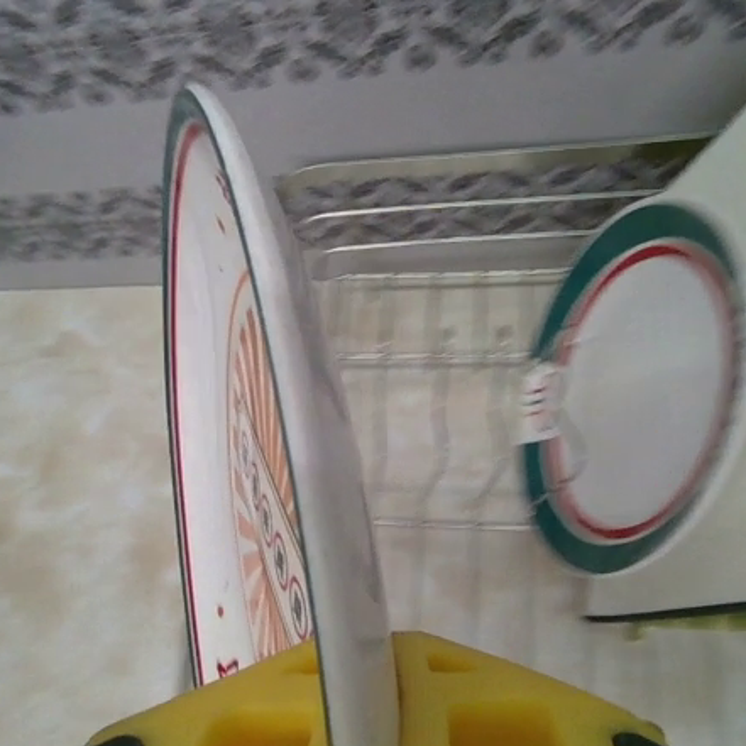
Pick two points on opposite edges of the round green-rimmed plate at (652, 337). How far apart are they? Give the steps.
True size ≈ 16.9 cm
Edge pixels: (588, 572), (694, 201)
Size in pixels = sqrt((694 - 588)^2 + (572 - 201)^2) = 386 px
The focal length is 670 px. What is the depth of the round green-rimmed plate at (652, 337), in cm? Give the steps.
Depth = focal length * true size / size in pixels = 670 * 16.9 / 386 = 29.3 cm
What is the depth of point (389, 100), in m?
0.342
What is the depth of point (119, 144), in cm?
39.2
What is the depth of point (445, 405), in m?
0.434
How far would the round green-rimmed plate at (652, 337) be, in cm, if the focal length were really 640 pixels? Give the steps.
Depth = focal length * true size / size in pixels = 640 * 16.9 / 386 = 28.0 cm
